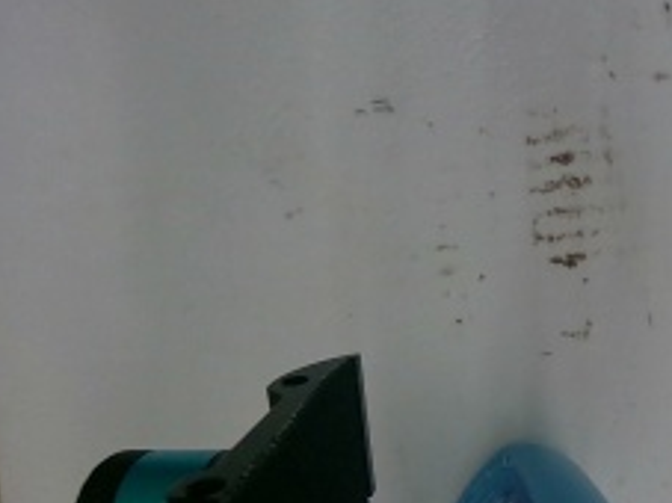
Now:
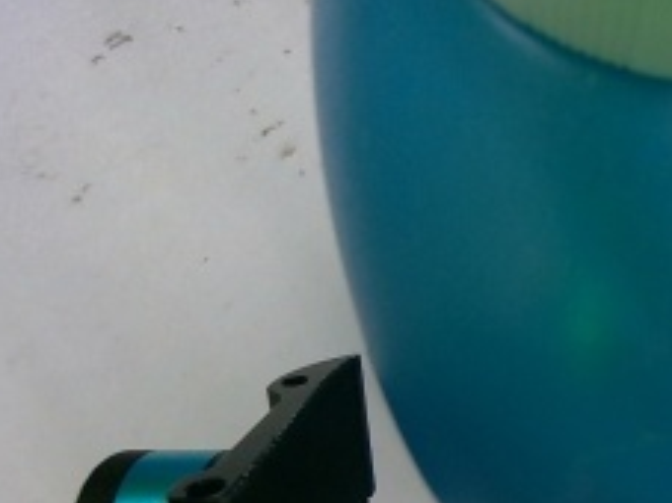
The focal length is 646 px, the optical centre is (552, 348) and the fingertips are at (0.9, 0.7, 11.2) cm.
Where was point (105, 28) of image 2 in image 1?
[379, 89]
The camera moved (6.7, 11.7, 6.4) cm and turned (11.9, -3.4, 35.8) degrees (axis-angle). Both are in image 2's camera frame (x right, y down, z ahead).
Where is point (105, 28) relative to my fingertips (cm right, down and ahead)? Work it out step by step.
Match in image 1: (379, 89)
Lens distortion: small
With the camera's turn undone = (379, 89) rotated by (-11.9, 3.4, -35.8) degrees = (351, 357)
Parallax in y = 357 - 28 = 329 px
Pixels from centre = 357 - 348 = 9 px
Depth = (focal length × move down - pixels from centre × move ahead) / parallax = (646 × 11.7 - 9 × 6.4) / 329 = (7558.2 - 57.6) / 329 = 7500.6 / 329 = 22.8 cm
Right of the camera ≈ -16.0 cm
Down from the camera ≈ -11.4 cm
Offset = (right, down, depth) - fingertips = (-16.0, -11.4, 22.8) - (0.9, 0.7, 11.2) = (-16.9, -12.1, 11.6) cm
Between the fingers? no
